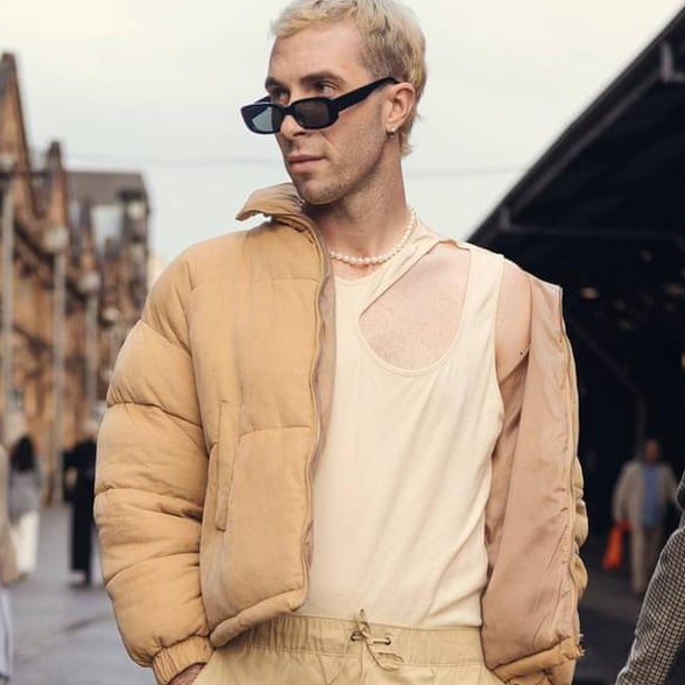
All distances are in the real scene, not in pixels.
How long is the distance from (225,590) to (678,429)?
27.4m

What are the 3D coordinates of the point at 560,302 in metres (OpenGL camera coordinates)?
(0.43, 0.08, -3.57)

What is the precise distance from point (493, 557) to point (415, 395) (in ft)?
1.13

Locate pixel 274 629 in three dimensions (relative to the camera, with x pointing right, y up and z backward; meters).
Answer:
(-0.12, -0.52, -3.31)

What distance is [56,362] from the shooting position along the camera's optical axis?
52.7 metres

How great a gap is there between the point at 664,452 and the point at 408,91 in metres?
27.6

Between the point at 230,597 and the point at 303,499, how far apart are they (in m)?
0.22

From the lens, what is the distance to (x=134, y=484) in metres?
3.37

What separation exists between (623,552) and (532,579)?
27.0 m

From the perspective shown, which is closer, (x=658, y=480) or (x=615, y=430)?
(x=658, y=480)

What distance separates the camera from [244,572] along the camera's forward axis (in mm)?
3191

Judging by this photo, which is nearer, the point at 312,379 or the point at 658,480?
the point at 312,379

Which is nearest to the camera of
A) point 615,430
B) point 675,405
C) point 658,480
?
point 658,480

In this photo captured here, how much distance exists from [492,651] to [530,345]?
1.94 ft

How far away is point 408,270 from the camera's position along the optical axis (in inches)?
140

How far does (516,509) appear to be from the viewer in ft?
11.0

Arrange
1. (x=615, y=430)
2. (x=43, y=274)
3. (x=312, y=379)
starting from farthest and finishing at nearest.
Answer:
1. (x=43, y=274)
2. (x=615, y=430)
3. (x=312, y=379)

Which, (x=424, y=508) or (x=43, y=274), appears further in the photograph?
(x=43, y=274)

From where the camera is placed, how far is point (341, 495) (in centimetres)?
329

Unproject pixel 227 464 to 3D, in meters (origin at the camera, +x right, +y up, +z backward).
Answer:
(-0.21, -0.22, -3.31)

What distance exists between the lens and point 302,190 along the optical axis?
343 centimetres

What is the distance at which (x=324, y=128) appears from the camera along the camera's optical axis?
11.2 ft

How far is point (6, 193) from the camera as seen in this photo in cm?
3553
